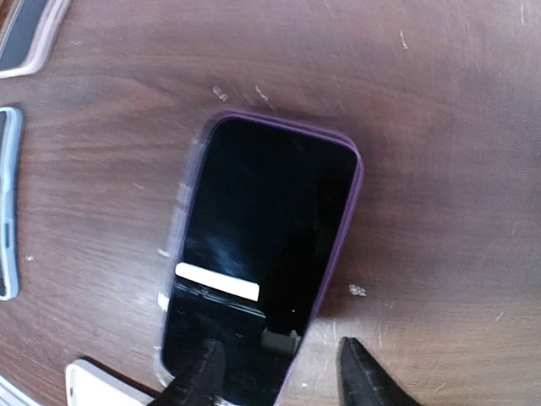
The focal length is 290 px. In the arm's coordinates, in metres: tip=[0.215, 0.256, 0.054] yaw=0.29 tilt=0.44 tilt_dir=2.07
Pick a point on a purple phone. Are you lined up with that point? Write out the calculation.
Purple phone: at (273, 183)
Where the gripper would land: (286, 319)
Error right in the image ≈ -0.004 m
Error up in the image ≈ 0.062 m
Image right, in the arm's axes = (cos(yaw), sin(yaw)) = (cos(0.29), sin(0.29)) = (0.958, 0.286)
Image up, in the arm's axes = (-sin(yaw), cos(yaw)) = (-0.286, 0.958)
Move = error right × image right + error up × image up = -0.004 × (0.958, 0.286) + 0.062 × (-0.286, 0.958) = (-0.022, 0.058) m
Target = tip + move = (0.215, 0.256) + (-0.022, 0.058) = (0.193, 0.314) m
Distance to move = √((-0.022)² + 0.058²) = 0.062 m
Lined up (within 0.02 m)? 0.062 ≥ 0.02, so no
